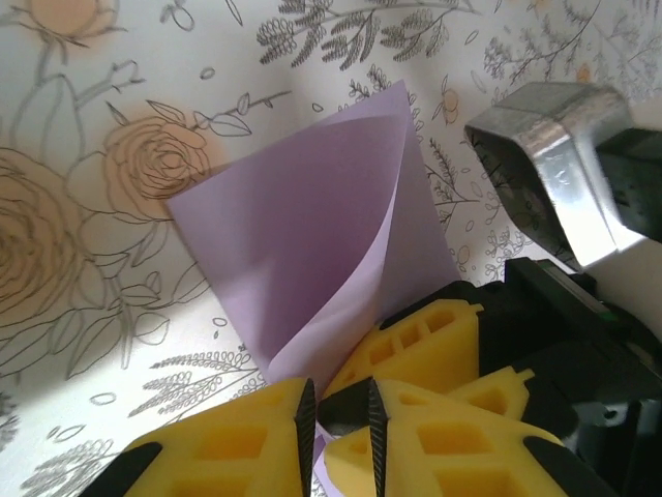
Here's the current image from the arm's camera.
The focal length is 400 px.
Prompt: Please give the horizontal and the vertical move that line up the jaws with the paper at (x=316, y=238). Give it in centimeters.
Response: 0.8 centimeters left, 1.6 centimeters up.

Prompt: Distance from the jaw tips to the paper at (x=316, y=238) along the approach axis?
A. 10.6 centimeters
B. 5.3 centimeters
C. 3.8 centimeters
D. 7.5 centimeters
Response: B

